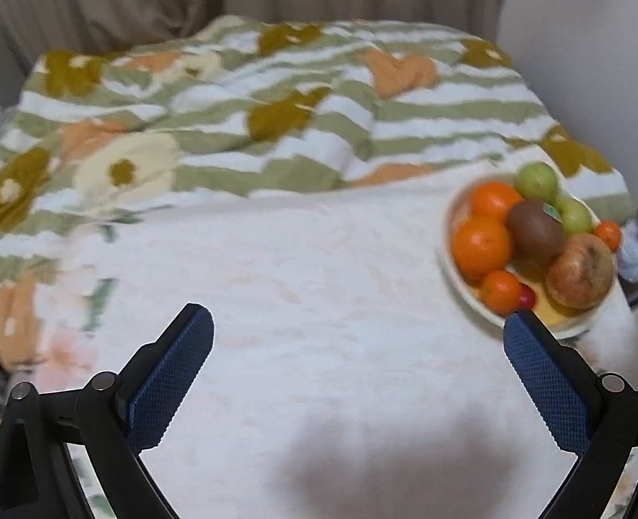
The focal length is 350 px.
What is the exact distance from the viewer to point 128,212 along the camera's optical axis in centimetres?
63.8

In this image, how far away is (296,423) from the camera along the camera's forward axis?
26.2cm

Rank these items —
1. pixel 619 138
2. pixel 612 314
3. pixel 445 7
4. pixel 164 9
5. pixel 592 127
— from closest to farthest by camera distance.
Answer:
1. pixel 612 314
2. pixel 619 138
3. pixel 592 127
4. pixel 164 9
5. pixel 445 7

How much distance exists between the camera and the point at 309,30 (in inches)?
39.06

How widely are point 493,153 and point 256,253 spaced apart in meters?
0.492

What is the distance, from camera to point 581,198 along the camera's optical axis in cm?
47.2

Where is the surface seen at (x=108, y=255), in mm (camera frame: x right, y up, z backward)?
(-253, -4, -360)

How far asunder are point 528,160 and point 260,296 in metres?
0.369

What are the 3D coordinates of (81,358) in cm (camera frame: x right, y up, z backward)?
(-25.4, -11.4, -29.4)

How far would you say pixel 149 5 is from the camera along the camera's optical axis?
3.020ft

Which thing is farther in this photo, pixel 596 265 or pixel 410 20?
pixel 410 20

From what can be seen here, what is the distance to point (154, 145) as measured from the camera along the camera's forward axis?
68.4 cm

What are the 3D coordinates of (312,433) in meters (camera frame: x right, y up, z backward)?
(-0.009, -0.142, -0.256)

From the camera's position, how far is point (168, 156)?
691 millimetres

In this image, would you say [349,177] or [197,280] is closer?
[197,280]

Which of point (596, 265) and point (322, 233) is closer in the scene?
point (596, 265)

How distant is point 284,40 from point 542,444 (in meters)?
1.185

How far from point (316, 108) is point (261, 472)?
2.225 ft

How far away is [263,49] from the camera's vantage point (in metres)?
0.931

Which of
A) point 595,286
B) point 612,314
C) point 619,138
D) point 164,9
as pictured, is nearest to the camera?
point 595,286

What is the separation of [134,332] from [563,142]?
75.3 cm

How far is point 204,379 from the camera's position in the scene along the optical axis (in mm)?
285

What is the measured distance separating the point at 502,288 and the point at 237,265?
24.9 centimetres
